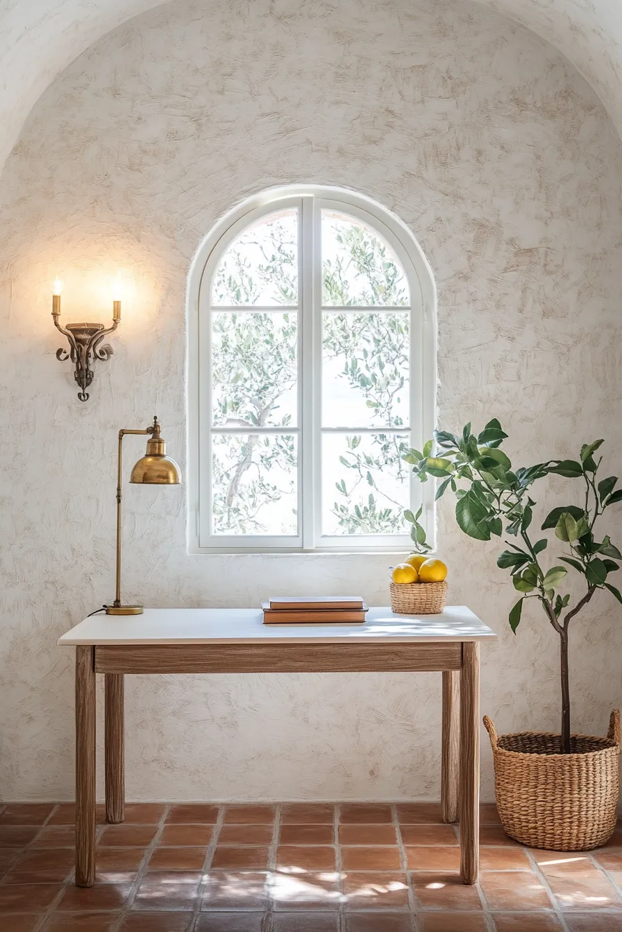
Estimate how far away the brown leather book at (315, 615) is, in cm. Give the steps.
Edges: (263, 615), (365, 615)
Physical span ≈ 34.6 cm
Apparent span = 365 − 263 = 102 px
Focal length ≈ 910 px
Distance from the camera = focal length × physical span / apparent span = 910 × 34.6 / 102 = 308.7 cm
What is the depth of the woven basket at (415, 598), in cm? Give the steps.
Edges: (390, 598), (446, 597)
Physical span ≈ 19.9 cm
Apparent span = √((446 − 390)² + (598 − 597)²) = 56 px
Distance from the camera = focal length × physical span / apparent span = 910 × 19.9 / 56 = 323.4 cm
